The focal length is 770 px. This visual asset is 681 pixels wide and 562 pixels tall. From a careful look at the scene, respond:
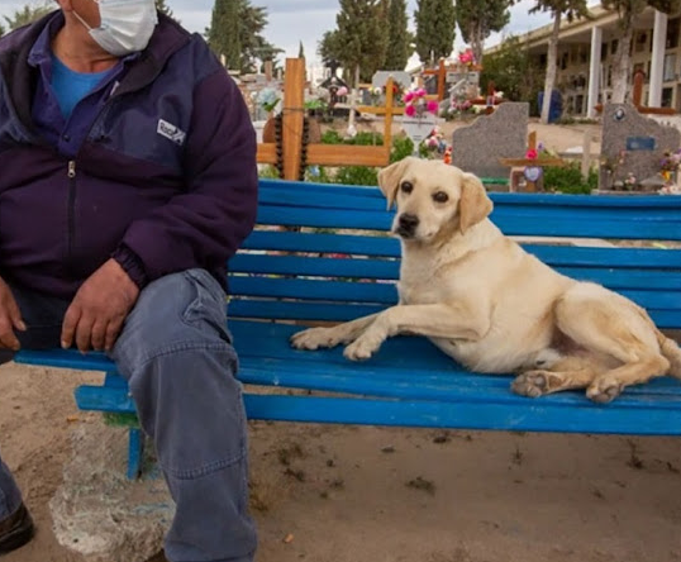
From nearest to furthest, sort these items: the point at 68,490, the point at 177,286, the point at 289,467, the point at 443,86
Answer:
the point at 177,286 → the point at 68,490 → the point at 289,467 → the point at 443,86

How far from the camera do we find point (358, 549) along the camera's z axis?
8.84 ft

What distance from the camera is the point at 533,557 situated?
8.79ft

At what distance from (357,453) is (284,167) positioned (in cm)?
244

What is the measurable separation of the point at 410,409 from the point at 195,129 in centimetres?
109

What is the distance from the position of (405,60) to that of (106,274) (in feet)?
179

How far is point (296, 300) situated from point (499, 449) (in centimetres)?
114

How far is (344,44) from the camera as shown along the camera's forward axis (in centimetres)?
4185

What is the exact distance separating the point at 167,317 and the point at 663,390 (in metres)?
1.67

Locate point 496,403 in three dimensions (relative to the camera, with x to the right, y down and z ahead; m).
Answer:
(0.47, 0.37, 2.34)

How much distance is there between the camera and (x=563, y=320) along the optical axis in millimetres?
2866

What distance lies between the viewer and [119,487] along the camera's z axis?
2766 mm

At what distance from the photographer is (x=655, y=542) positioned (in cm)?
280

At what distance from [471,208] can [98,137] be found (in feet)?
4.44

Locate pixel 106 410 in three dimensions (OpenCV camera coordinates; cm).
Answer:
(-70, 39, 229)

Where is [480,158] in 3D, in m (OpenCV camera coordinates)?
(1.78, -1.56, 9.81)

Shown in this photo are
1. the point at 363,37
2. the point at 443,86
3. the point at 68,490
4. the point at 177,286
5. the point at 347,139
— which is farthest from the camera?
the point at 363,37

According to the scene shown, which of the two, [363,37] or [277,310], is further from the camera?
[363,37]

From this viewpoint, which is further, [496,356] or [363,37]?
[363,37]

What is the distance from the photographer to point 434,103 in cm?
938

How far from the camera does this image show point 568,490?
317 cm

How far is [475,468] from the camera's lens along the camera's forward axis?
11.0 feet

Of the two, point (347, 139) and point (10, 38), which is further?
point (347, 139)
